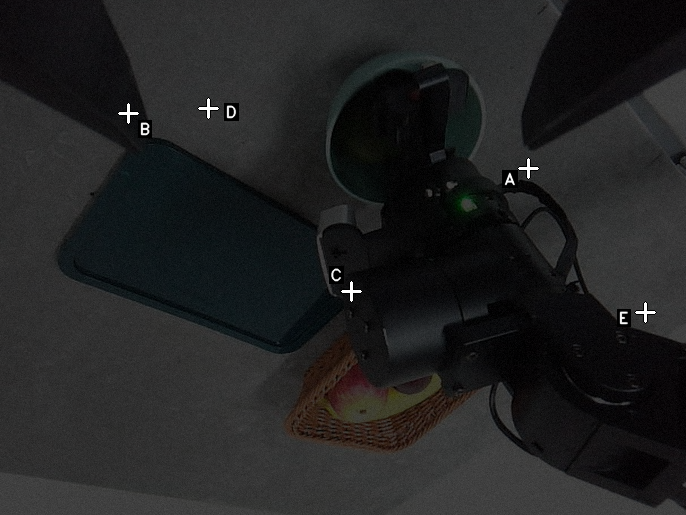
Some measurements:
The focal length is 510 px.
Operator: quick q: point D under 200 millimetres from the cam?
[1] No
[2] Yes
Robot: [1]
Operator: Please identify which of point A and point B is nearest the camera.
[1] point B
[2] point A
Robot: [1]
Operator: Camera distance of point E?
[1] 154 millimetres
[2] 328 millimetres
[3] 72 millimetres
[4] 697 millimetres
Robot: [4]
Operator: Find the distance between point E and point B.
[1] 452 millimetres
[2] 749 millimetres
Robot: [2]
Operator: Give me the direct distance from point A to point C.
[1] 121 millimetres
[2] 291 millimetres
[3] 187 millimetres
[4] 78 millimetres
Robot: [2]
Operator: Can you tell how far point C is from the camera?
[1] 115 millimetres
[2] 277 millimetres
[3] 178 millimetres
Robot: [2]
